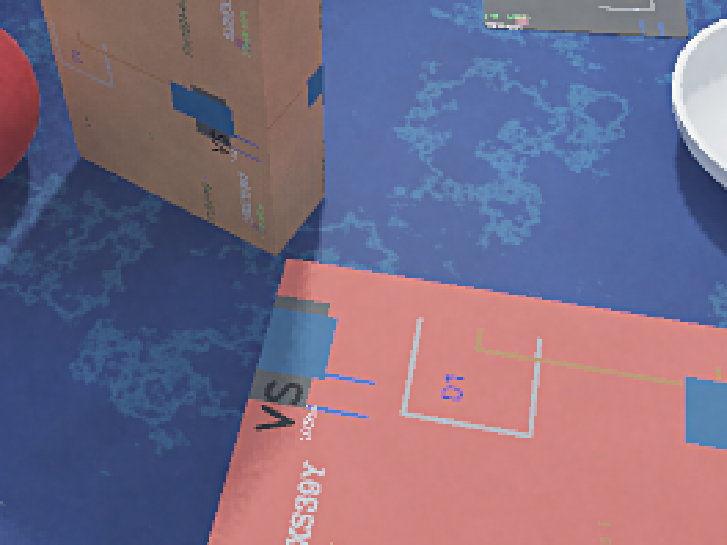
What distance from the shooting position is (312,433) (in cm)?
36.0

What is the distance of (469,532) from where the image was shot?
1.127 feet

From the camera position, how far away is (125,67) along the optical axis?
391 millimetres

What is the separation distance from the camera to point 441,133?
0.464 metres

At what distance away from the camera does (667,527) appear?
345 millimetres

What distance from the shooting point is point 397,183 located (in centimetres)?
44.9

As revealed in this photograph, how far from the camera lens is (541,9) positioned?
0.504 m

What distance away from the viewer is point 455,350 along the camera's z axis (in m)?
0.377
